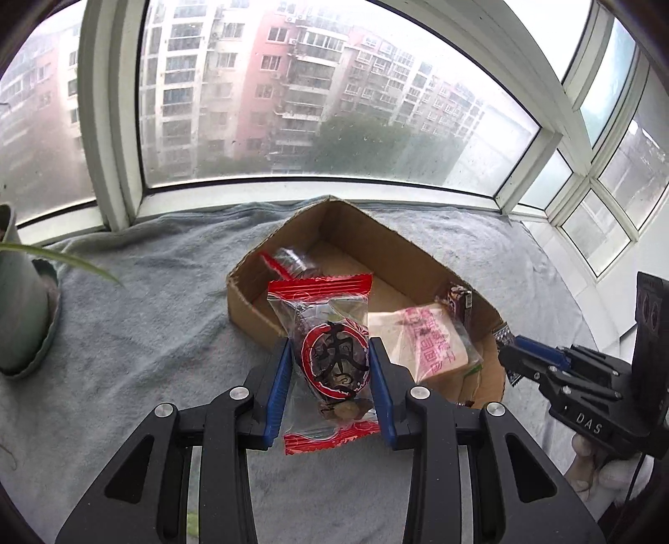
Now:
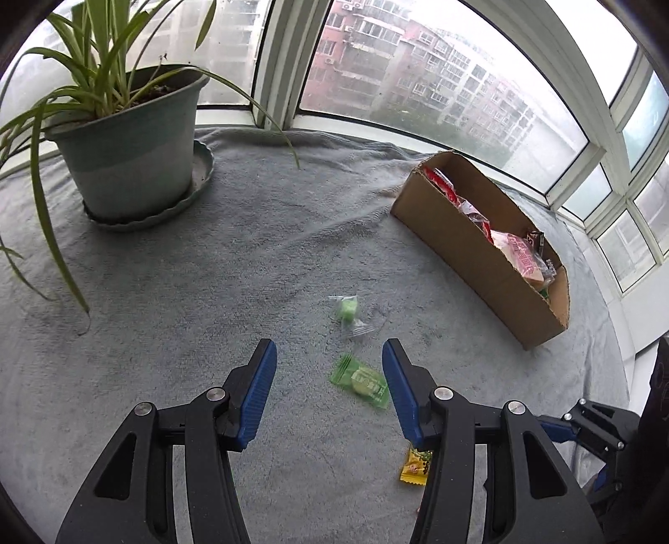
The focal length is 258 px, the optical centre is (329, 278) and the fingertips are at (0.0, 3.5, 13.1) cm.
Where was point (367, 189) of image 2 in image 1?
[206, 291]
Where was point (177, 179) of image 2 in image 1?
[32, 318]
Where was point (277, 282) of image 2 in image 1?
[109, 435]
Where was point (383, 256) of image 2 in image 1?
[210, 391]
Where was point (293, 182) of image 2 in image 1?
[126, 303]
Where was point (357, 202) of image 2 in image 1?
[190, 316]
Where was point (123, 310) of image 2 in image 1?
[31, 449]
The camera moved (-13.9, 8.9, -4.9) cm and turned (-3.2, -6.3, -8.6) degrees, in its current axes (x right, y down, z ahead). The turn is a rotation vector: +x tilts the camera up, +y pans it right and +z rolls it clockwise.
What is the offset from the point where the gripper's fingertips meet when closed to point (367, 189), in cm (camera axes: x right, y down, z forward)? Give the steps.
Same point in image 1: (206, 291)
Lens distortion: too large to triangulate
Depth ≈ 29.0 cm
Right of the camera ≈ 4.6 cm
Down from the camera ≈ -10.5 cm
Offset = (right, down, depth) - fingertips = (4.6, -10.5, 29.0) - (0.0, 3.5, 13.1) = (4.6, -14.0, 15.9) cm
If I closed now, would that point be between the fingertips? no
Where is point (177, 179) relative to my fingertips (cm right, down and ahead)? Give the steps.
Same point in image 1: (32, 318)
Lens distortion: too large to triangulate
Depth ≈ 18.3 cm
Right of the camera ≈ -13.2 cm
Down from the camera ≈ -8.6 cm
Offset = (right, down, depth) - fingertips = (-13.2, -8.6, 18.3) - (0.0, 3.5, 13.1) = (-13.2, -12.1, 5.2) cm
If I closed now, would that point be between the fingertips? no
